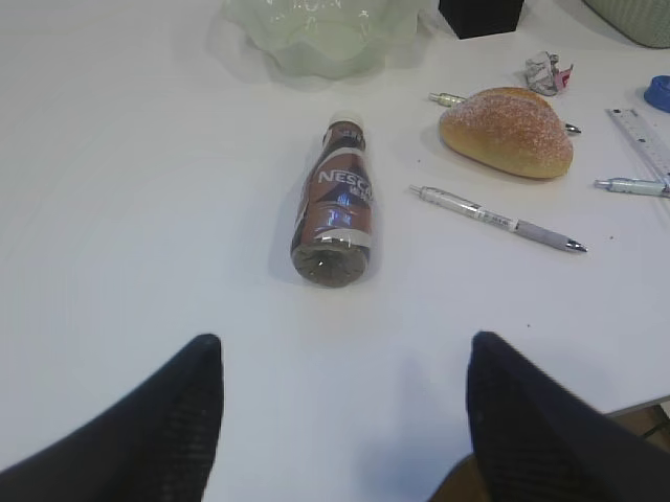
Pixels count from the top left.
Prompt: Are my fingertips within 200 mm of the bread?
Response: No.

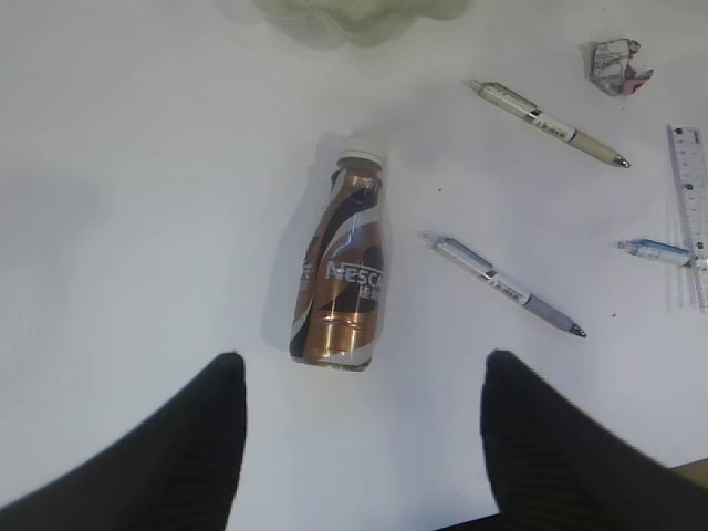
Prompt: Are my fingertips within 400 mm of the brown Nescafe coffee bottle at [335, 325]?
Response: Yes.

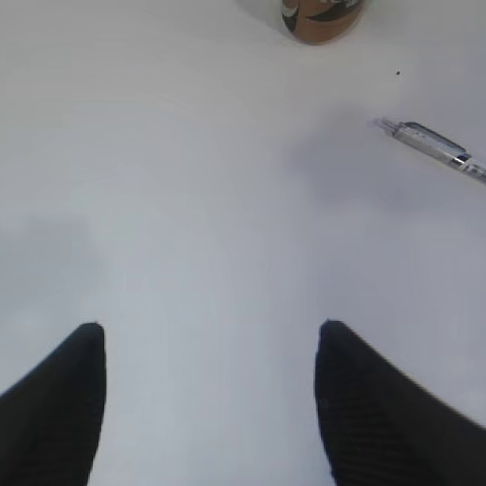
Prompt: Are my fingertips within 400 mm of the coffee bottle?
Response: Yes.

